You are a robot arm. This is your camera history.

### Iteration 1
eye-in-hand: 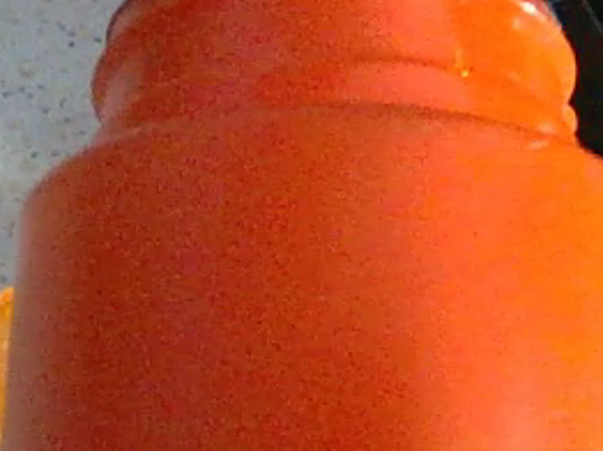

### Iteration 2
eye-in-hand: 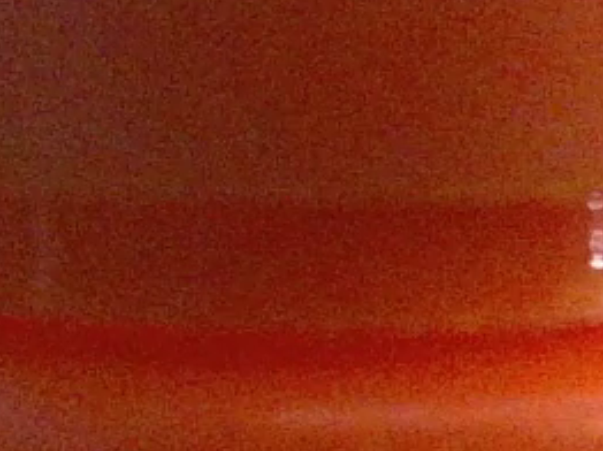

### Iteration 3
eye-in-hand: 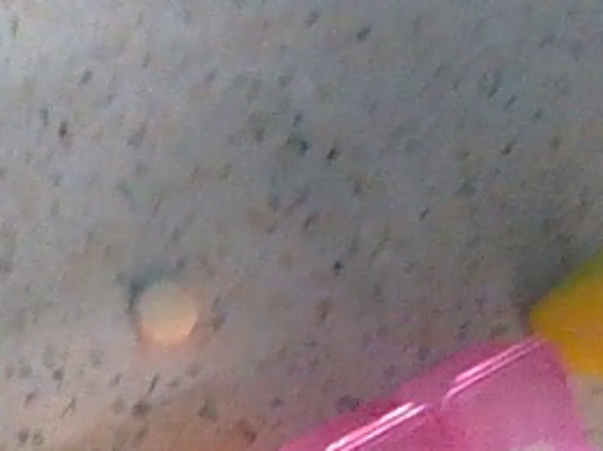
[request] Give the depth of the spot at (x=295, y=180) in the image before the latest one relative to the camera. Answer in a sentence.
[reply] The spot at (x=295, y=180) in the image before the latest one is at a depth of 5 cm.
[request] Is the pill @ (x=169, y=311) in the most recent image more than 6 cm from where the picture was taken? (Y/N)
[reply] Y
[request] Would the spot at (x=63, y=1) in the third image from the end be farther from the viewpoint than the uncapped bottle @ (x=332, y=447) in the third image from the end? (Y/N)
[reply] Y
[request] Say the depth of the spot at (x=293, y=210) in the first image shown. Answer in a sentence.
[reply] Looking through the camera, the spot at (x=293, y=210) in the first image shown is about 6 cm away.
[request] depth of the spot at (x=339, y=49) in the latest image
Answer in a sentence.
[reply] From the look of it, the spot at (x=339, y=49) in the latest image is 18 cm from the camera.
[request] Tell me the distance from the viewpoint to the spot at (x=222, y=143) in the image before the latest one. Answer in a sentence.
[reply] Relative to the camera, the spot at (x=222, y=143) in the image before the latest one sits at a depth of 5 cm.
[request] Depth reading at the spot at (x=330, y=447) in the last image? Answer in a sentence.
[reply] The spot at (x=330, y=447) in the last image lies at roughly 15 cm from the camera.
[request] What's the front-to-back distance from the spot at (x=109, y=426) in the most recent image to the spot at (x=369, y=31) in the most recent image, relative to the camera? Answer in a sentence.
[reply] The difference in camera distance, the spot at (x=369, y=31) in the most recent image minus the spot at (x=109, y=426) in the most recent image, is 3 cm.
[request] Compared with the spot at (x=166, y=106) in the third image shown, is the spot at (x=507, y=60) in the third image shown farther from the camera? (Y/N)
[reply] Y
